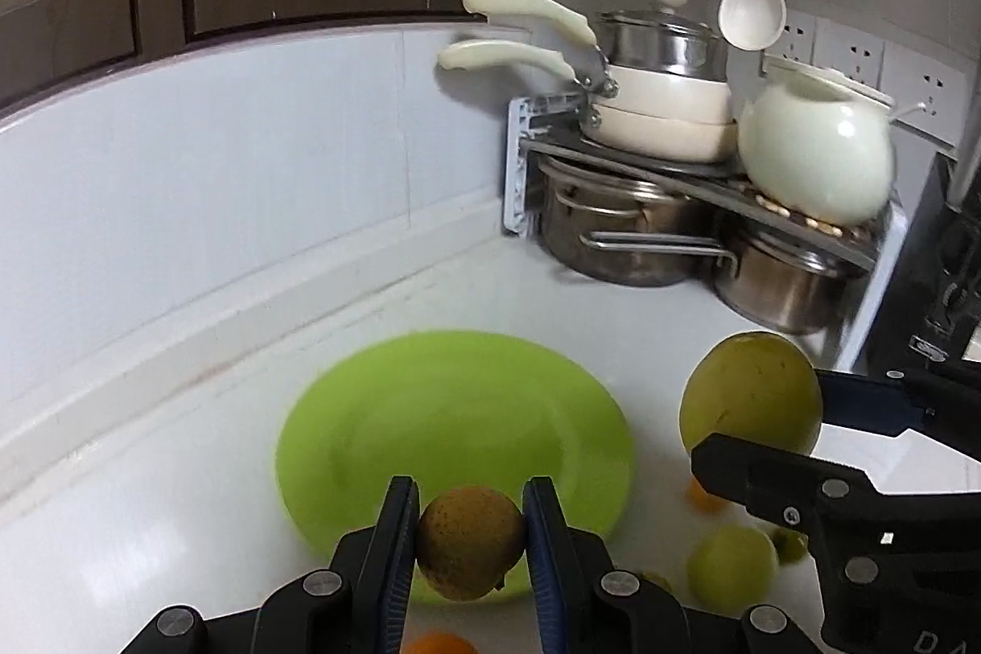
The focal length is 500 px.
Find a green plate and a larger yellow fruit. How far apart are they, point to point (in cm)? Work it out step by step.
Green plate: pixel (442, 409), depth ≈ 34.6 cm
Larger yellow fruit: pixel (755, 390), depth ≈ 12.5 cm
Offset across the image ≈ 10.4 cm
Depth offset = 34.6 - 12.5 = 22.1 cm
Straight-line distance = sqrt(offset across the image^2 + depth offset^2) = sqrt(10.4^2 + 22.1^2) = 24.4 cm
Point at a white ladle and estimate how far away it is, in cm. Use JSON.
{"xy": [750, 17], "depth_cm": 33.9}
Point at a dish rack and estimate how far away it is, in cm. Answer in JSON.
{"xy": [540, 121], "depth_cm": 50.2}
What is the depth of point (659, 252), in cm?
46.4
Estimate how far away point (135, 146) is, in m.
0.263
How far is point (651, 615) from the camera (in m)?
0.067
